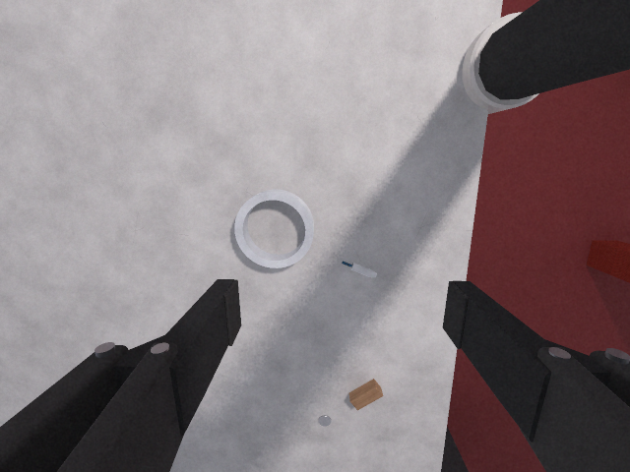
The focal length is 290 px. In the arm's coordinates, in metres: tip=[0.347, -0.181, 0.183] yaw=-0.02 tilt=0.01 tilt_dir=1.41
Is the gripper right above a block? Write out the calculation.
Block: at (365, 394)
Spot straight below the gripper: (328, 209)
Error right in the picture ≈ 0.057 m
Error up in the picture ≈ -0.268 m
Picture right, in the arm's axes = (cos(yaw), sin(yaw)) = (cos(-0.02), sin(-0.02)) = (1.000, -0.020)
Picture up, in the arm's axes = (-sin(yaw), cos(yaw)) = (0.020, 1.000)
Move = error right * picture right + error up * picture up = 0.057 * (1.000, -0.020) + (-0.268) * (0.020, 1.000) = (0.052, -0.269) m
New position = tip + move = (0.347, -0.181) + (0.052, -0.269) = (0.399, -0.450) m
Length of the move = sqrt(0.052^2 + (-0.269)^2) = 0.274 m
Lined up (within 0.02 m)? 0.274 >= 0.02, so no
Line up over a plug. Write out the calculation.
Plug: at (361, 269)
Spot straight below the gripper: (328, 209)
Error right in the picture ≈ 0.045 m
Error up in the picture ≈ -0.078 m
Picture right, in the arm's axes = (cos(yaw), sin(yaw)) = (cos(-0.02), sin(-0.02)) = (1.000, -0.020)
Picture up, in the arm's axes = (-sin(yaw), cos(yaw)) = (0.020, 1.000)
Move = error right * picture right + error up * picture up = 0.045 * (1.000, -0.020) + (-0.078) * (0.020, 1.000) = (0.043, -0.079) m
New position = tip + move = (0.347, -0.181) + (0.043, -0.079) = (0.390, -0.260) m
Length of the move = sqrt(0.043^2 + (-0.079)^2) = 0.090 m
Lined up before the move (within 0.02 m)? 0.090 >= 0.02, so no
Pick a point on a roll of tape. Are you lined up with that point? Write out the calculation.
Roll of tape: at (261, 254)
Spot straight below the gripper: (328, 209)
Error right in the picture ≈ -0.084 m
Error up in the picture ≈ -0.056 m
Picture right, in the arm's axes = (cos(yaw), sin(yaw)) = (cos(-0.02), sin(-0.02)) = (1.000, -0.020)
Picture up, in the arm's axes = (-sin(yaw), cos(yaw)) = (0.020, 1.000)
Move = error right * picture right + error up * picture up = -0.084 * (1.000, -0.020) + (-0.056) * (0.020, 1.000) = (-0.085, -0.054) m
New position = tip + move = (0.347, -0.181) + (-0.085, -0.054) = (0.262, -0.235) m
Length of the move = sqrt((-0.085)^2 + (-0.054)^2) = 0.101 m
Lined up (within 0.02 m)? 0.101 >= 0.02, so no
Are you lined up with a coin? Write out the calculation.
Coin: at (324, 420)
Spot straight below the gripper: (328, 209)
Error right in the picture ≈ -0.001 m
Error up in the picture ≈ -0.334 m
Picture right, in the arm's axes = (cos(yaw), sin(yaw)) = (cos(-0.02), sin(-0.02)) = (1.000, -0.020)
Picture up, in the arm's axes = (-sin(yaw), cos(yaw)) = (0.020, 1.000)
Move = error right * picture right + error up * picture up = -0.001 * (1.000, -0.020) + (-0.334) * (0.020, 1.000) = (-0.008, -0.334) m
New position = tip + move = (0.347, -0.181) + (-0.008, -0.334) = (0.339, -0.515) m
Length of the move = sqrt((-0.008)^2 + (-0.334)^2) = 0.334 m
Lined up (within 0.02 m)? 0.334 >= 0.02, so no
